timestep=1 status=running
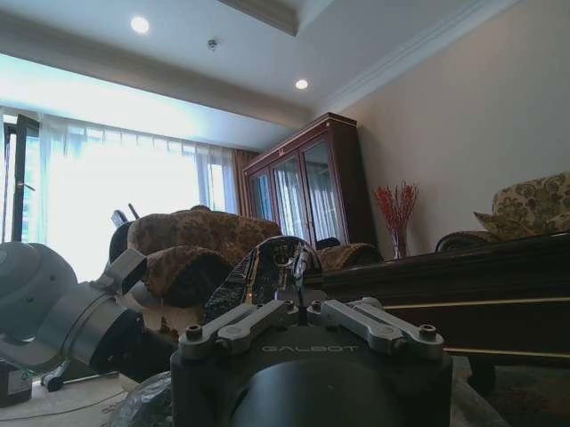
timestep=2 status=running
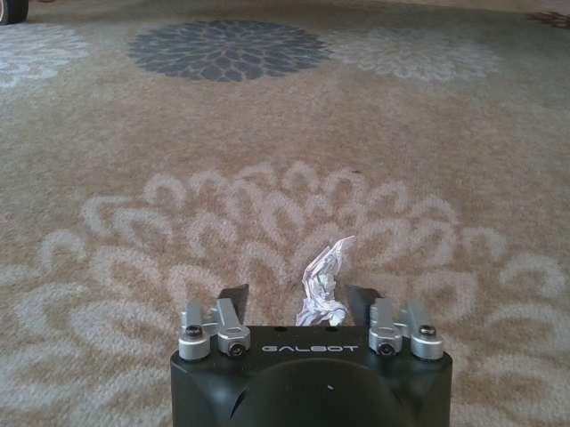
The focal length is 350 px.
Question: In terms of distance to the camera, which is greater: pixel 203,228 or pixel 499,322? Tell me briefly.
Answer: Pixel 203,228, I'd say.

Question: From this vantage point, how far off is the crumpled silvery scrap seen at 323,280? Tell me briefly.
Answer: Around 0.2 m.

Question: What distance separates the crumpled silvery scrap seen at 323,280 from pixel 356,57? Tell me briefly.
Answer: approx 0.5 m

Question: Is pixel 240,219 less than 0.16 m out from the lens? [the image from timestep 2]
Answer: No

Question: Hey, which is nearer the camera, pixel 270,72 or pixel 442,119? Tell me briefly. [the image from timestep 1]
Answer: I'd say pixel 442,119.

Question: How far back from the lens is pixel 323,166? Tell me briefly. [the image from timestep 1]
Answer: It's about 3.5 m away.

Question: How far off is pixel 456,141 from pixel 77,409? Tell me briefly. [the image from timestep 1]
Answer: They're about 3.1 m apart.

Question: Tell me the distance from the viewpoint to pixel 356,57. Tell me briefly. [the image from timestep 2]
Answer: It's 0.6 m away.

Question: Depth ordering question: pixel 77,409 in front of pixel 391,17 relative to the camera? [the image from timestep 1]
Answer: Yes

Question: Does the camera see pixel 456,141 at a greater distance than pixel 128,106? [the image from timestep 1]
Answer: No

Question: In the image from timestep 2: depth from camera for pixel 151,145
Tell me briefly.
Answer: The camera is 0.4 m from pixel 151,145.

